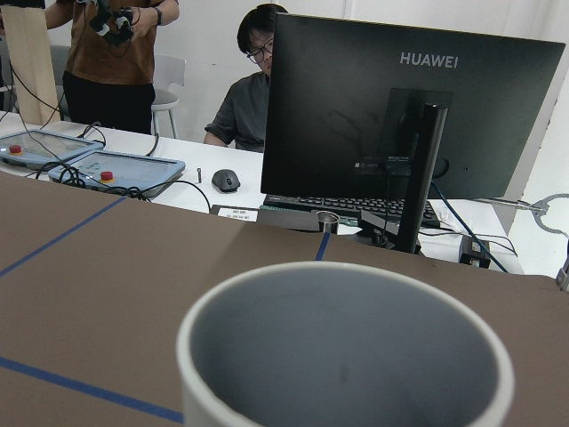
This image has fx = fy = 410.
Operator: Depth to the black monitor near 354,84, please. Round it.
Robot: 28in
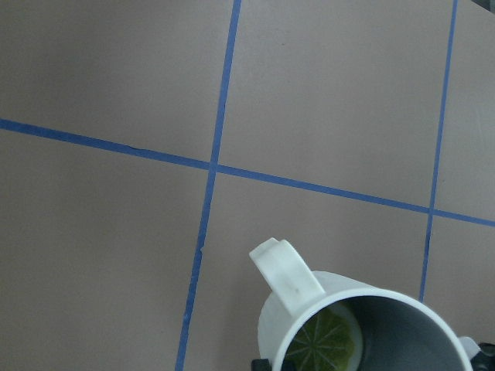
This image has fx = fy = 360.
Operator: Depth to the handle near 282,267, please. Round it.
Robot: 7in
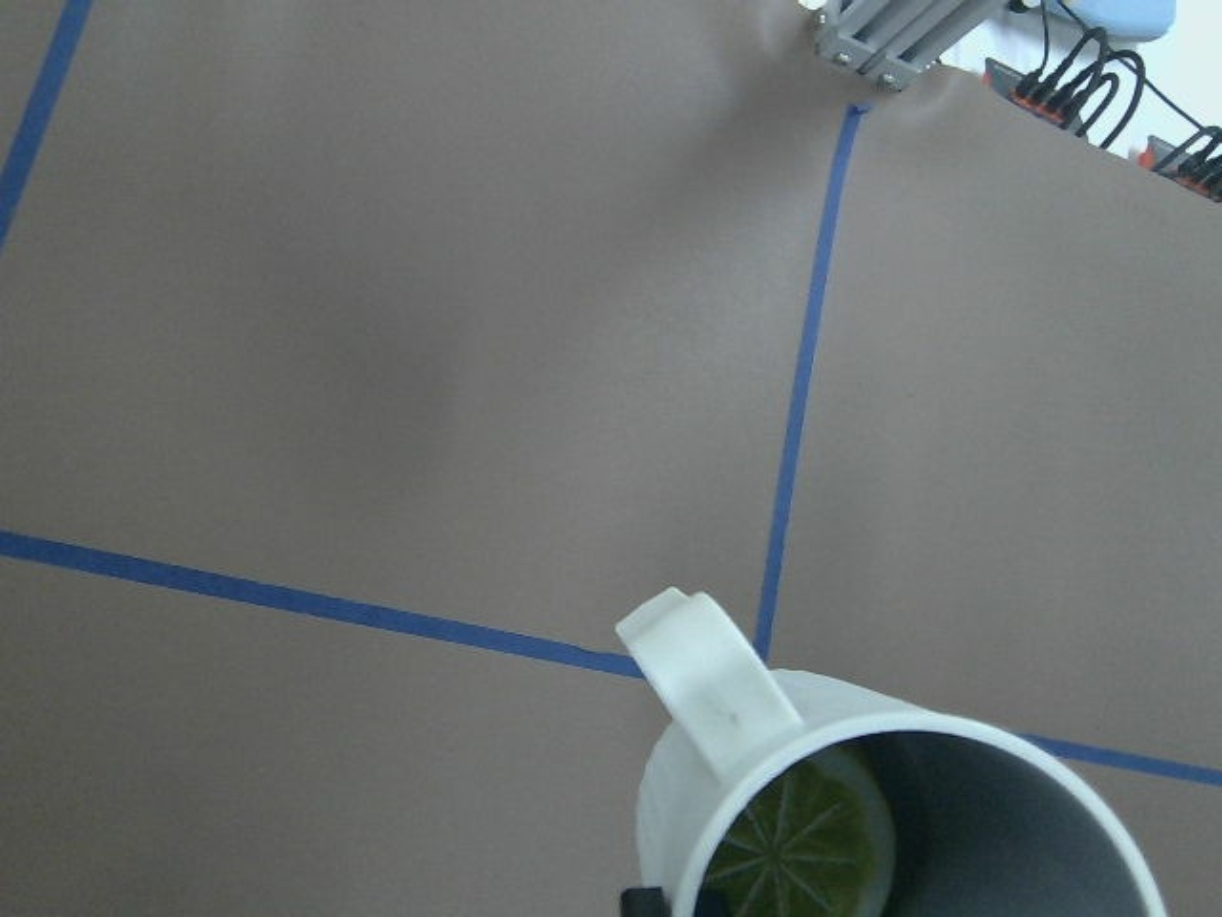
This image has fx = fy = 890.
Operator: Depth to the handle near 697,660, please. Round it.
Robot: 7in
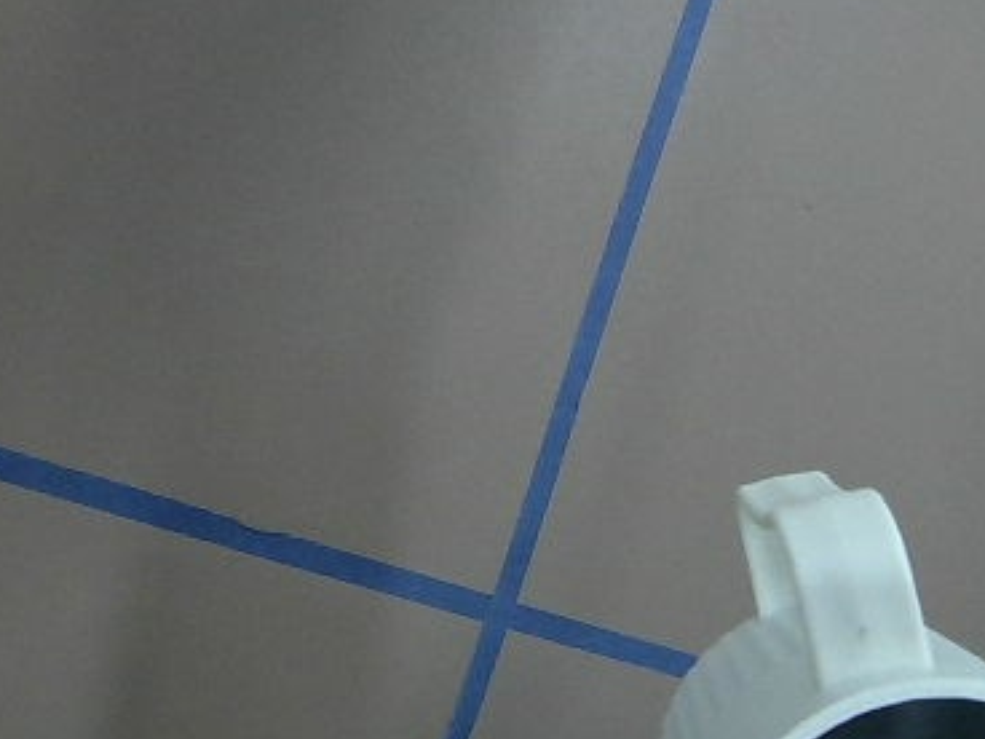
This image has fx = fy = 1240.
Operator: Depth to the handle near 825,552, please. Round it.
Robot: 7in
